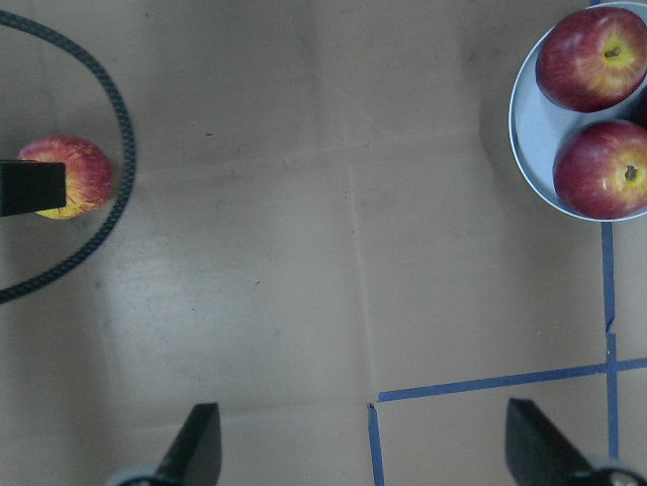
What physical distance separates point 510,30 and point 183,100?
0.29 meters

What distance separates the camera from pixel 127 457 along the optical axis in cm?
46.3

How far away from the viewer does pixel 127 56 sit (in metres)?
0.41

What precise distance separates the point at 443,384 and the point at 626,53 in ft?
1.05

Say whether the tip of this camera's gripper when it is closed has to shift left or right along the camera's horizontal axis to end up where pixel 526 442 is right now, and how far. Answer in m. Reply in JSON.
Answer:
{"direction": "right", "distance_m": 0.044}

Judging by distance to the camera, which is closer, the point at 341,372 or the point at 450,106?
the point at 450,106

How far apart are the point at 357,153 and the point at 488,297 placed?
0.605ft

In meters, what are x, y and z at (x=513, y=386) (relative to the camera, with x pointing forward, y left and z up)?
(0.458, -0.180, -0.144)

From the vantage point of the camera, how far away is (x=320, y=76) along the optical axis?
16.27 inches

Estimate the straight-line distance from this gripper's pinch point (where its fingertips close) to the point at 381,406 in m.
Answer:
0.32

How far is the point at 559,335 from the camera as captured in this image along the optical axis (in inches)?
17.78

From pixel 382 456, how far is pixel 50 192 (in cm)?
37.9

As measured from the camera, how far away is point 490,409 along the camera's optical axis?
461mm

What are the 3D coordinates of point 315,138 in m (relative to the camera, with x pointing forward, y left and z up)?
(0.421, 0.012, 0.091)

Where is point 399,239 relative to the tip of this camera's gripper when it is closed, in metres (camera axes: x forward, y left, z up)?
(0.276, -0.055, 0.060)

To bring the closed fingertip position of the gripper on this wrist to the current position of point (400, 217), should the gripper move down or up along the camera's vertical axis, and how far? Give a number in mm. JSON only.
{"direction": "up", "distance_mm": 81}

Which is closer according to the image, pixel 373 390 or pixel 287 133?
pixel 287 133

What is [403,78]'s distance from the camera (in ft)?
1.36

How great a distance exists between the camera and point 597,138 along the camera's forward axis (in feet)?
1.21

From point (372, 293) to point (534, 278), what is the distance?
0.505 ft

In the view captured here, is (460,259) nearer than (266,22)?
No

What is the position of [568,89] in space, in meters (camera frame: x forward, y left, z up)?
(0.362, -0.186, 0.117)

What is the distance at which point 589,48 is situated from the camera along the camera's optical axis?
344 mm

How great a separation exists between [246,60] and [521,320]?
351 mm

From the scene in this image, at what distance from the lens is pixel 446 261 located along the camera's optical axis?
17.29 inches
